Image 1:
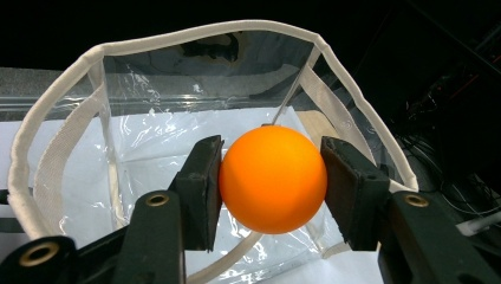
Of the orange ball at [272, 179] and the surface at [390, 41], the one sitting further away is the surface at [390, 41].
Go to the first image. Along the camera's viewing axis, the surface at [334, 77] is 275 millimeters out.
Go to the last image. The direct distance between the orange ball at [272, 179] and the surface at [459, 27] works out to 1470 millimeters.
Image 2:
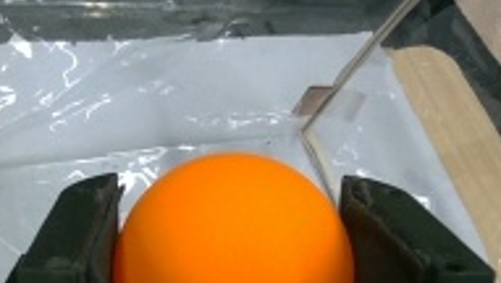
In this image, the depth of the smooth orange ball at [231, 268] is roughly 82 millimeters.
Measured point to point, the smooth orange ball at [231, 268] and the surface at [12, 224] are 243 millimeters apart.
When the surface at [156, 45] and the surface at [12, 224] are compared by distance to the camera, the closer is the surface at [12, 224].
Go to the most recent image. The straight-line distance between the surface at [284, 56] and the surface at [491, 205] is 181 millimeters.
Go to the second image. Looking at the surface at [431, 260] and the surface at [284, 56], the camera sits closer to the surface at [431, 260].
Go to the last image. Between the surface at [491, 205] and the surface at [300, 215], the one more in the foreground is the surface at [300, 215].
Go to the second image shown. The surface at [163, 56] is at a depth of 380 millimeters.
